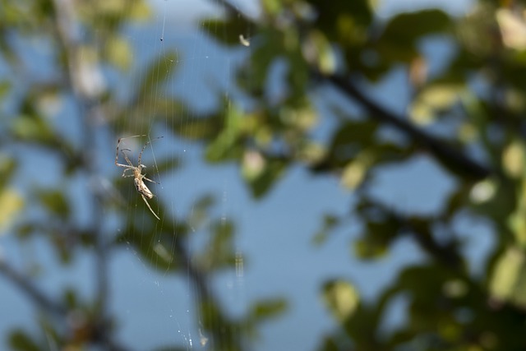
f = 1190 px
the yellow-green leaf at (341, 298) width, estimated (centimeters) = 1.9
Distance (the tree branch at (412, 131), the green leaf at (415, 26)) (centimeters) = 4.8
